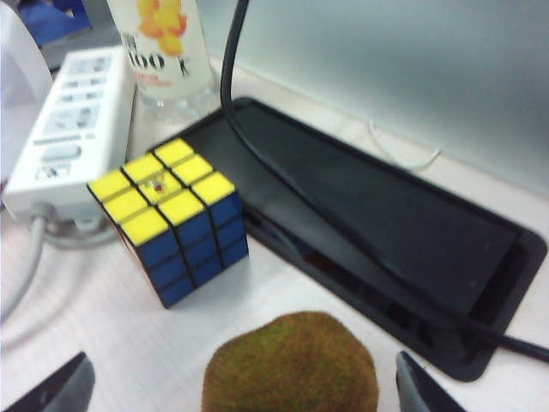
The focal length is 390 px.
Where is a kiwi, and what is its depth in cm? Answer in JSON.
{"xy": [292, 365], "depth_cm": 13.9}
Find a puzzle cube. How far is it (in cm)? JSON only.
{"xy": [172, 219], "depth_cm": 18.2}
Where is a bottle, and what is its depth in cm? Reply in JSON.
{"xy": [167, 51], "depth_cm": 28.5}
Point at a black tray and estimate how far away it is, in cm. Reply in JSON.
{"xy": [377, 223], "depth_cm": 24.0}
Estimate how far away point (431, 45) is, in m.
0.264
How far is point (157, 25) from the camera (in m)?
0.271
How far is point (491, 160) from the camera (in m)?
0.278
